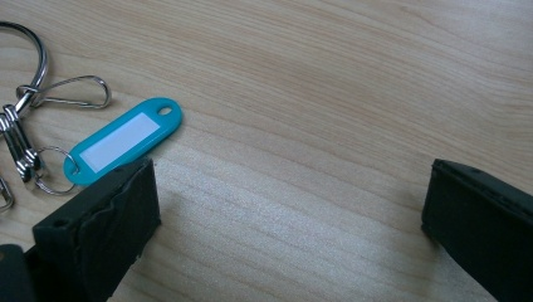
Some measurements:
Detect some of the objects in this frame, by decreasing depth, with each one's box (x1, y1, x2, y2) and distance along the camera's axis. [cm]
- teal plastic key tag: [63, 97, 182, 185], 10.7 cm
- silver metal keychain: [0, 21, 112, 213], 10.0 cm

